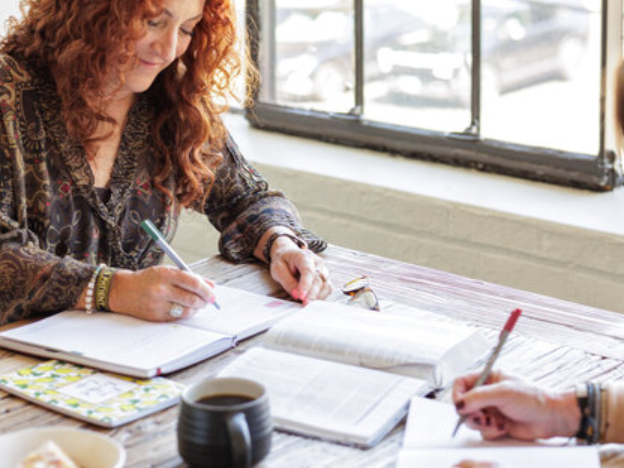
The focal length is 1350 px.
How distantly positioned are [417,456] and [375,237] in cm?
155

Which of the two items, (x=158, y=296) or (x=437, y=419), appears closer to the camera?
(x=437, y=419)

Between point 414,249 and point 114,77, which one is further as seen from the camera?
point 414,249

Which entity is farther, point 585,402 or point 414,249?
point 414,249

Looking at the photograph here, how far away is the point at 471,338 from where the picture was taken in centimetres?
181

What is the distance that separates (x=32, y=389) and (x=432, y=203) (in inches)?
54.2

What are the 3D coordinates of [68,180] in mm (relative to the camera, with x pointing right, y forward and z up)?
(-386, 2143, 84)

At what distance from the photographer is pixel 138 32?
2.12 meters

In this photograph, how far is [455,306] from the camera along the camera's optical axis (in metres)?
2.02

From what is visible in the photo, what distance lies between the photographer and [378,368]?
5.74 feet

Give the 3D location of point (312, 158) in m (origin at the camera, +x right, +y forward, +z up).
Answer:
(0.00, 3.18, 0.18)

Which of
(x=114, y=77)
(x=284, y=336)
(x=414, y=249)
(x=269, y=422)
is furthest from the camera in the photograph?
(x=414, y=249)

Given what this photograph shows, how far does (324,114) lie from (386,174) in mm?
308

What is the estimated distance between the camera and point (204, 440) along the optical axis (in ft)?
4.77

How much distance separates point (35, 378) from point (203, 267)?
1.81 feet

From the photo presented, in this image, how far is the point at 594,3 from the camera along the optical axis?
110 inches

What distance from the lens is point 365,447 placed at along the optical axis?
61.3 inches

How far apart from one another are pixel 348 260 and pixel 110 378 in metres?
0.63

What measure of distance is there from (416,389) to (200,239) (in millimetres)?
1737

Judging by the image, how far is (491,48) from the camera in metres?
2.96

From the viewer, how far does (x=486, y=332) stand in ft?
6.24

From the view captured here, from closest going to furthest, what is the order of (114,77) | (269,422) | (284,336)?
(269,422)
(284,336)
(114,77)

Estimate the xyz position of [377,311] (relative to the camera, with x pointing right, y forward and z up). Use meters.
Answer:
(0.10, 1.98, -0.11)
